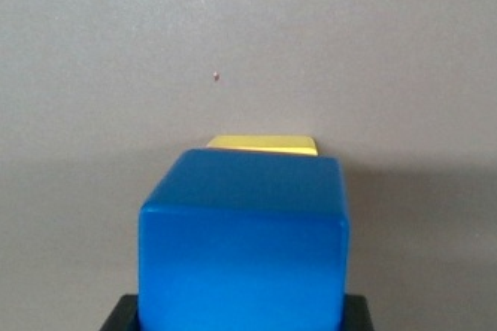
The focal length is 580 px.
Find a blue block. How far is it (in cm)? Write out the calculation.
Position in the image: (242, 228)
Opposite edges: (139, 265), (343, 280)
Size in the image = √((343 - 139)² + (280 - 265)²) = 205 px
Physical size ≈ 4.9 cm
Distance from the camera = focal length × physical size / size in the image = 580 × 4.9 / 205 = 13.9 cm
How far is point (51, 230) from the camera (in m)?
0.296
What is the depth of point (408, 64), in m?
0.287
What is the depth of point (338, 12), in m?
0.286
